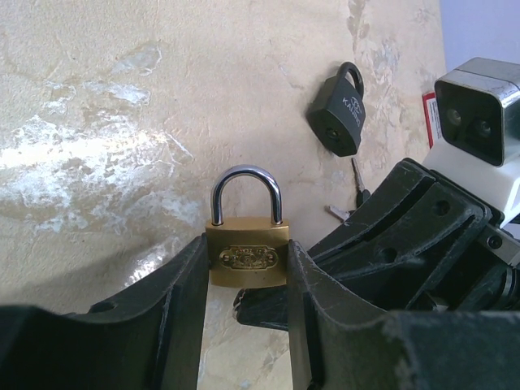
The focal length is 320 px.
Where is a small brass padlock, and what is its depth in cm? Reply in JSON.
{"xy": [248, 247], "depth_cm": 14.0}
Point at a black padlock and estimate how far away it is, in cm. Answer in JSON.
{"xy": [336, 114], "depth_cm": 25.5}
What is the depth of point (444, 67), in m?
0.531
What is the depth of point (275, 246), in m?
0.140
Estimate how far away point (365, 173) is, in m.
0.340
